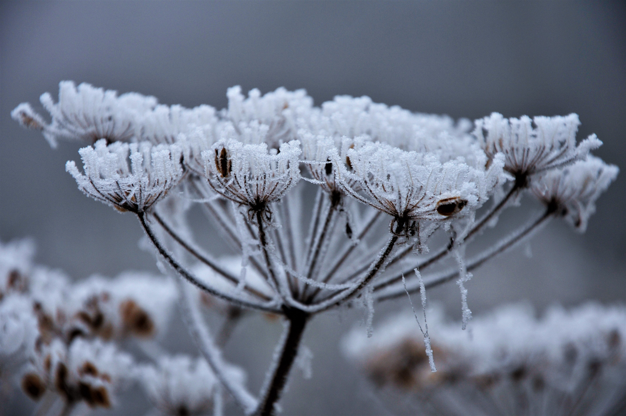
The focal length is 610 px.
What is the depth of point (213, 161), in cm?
7.8
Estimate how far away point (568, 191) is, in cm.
10.0
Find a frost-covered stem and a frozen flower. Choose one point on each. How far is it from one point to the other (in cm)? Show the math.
Frost-covered stem: at (477, 260), depth ≈ 9.6 cm
Frozen flower: at (416, 183), depth ≈ 7.3 cm
Offset across the image ≈ 1.8 cm
Depth offset = 9.6 - 7.3 = 2.3 cm
Straight-line distance = √(offset across the image² + depth offset²) = √(1.8² + 2.3²) = 2.9 cm
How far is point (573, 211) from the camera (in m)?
0.103
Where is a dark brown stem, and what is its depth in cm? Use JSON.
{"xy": [193, 277], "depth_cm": 8.6}
